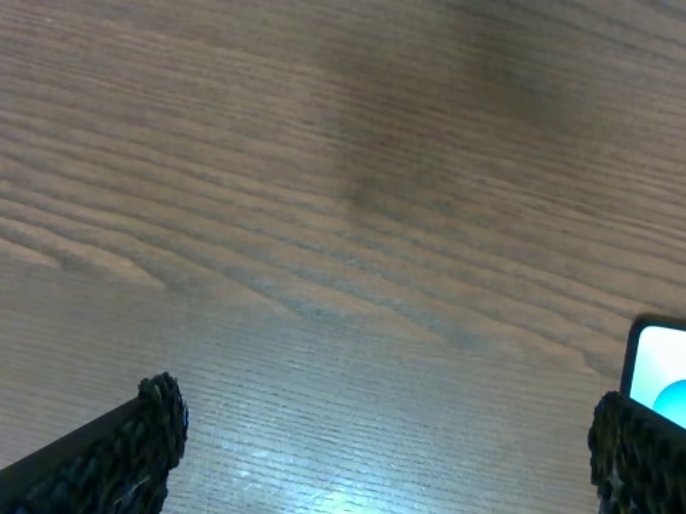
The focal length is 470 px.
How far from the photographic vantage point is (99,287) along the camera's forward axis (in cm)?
27.5

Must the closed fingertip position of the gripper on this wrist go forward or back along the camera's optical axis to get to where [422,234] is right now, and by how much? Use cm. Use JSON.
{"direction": "forward", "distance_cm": 17.0}

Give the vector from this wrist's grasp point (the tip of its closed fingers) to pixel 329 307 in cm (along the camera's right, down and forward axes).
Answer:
(-1.5, -0.5, 17.2)

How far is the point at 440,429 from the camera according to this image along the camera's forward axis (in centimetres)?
26.1

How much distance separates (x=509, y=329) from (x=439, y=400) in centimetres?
5.8

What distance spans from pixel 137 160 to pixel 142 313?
0.087 m

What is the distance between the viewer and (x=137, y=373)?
27.3 cm

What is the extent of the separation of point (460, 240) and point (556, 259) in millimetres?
57

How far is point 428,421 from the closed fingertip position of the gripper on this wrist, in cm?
18.2

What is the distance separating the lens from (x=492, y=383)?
0.853 feet

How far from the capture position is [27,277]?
27.8 cm

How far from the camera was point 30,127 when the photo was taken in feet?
0.921

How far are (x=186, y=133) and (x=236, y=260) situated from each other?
7.9cm

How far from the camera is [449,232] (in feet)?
0.867

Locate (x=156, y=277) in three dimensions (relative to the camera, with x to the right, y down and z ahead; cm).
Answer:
(-10.5, 1.2, 27.4)

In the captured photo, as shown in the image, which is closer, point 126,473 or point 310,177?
point 126,473

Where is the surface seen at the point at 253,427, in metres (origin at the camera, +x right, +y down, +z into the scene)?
(-0.050, 0.097, 0.268)

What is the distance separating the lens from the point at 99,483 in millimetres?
80

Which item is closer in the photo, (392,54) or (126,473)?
(126,473)

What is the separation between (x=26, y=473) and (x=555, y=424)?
0.854 feet

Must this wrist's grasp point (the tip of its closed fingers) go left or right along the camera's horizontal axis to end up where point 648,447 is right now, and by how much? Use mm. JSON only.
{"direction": "right", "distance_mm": 46}

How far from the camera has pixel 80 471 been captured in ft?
0.249

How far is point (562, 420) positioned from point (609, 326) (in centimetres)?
6.1

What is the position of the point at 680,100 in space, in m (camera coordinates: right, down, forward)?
(0.202, -0.094, 0.258)
